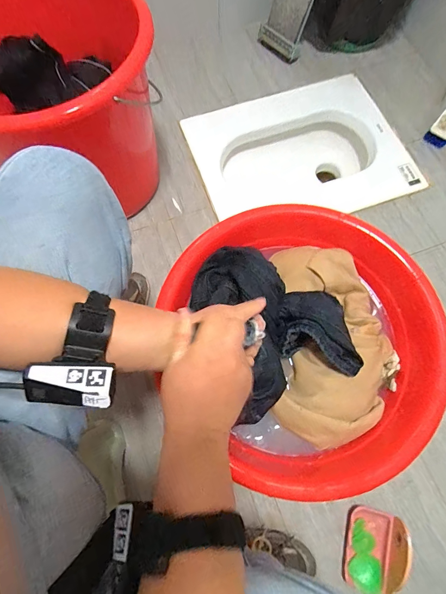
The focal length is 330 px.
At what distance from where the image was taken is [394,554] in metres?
0.533

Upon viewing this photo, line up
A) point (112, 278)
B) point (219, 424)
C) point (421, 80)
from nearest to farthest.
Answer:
1. point (219, 424)
2. point (112, 278)
3. point (421, 80)

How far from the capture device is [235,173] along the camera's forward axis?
3.079 ft

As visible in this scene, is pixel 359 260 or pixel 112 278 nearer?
pixel 112 278

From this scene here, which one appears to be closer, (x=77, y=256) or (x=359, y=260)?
(x=77, y=256)

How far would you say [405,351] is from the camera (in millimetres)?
570

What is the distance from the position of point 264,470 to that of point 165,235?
1.732ft

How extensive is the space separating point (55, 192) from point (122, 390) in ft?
1.509

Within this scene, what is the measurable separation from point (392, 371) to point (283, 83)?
2.862ft

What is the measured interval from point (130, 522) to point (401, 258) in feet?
1.788

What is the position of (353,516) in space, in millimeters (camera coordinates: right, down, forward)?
(229, 388, 573)

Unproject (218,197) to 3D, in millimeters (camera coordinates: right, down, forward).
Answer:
(-14, -293, 955)

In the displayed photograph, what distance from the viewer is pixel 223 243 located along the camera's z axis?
59.0 centimetres

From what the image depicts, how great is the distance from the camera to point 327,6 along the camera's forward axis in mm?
836

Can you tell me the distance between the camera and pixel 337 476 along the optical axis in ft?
1.534

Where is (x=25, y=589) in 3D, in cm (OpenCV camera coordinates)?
(-13.8, 20.5, 22.7)

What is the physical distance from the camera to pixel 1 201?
29.7 cm

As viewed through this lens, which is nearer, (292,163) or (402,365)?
(402,365)

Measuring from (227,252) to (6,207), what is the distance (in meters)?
0.343

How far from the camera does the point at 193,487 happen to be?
9.81 inches

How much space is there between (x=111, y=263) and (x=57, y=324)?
10.3cm

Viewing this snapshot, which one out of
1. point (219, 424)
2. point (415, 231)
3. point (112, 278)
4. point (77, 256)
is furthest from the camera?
point (415, 231)

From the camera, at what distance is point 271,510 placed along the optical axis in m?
0.608
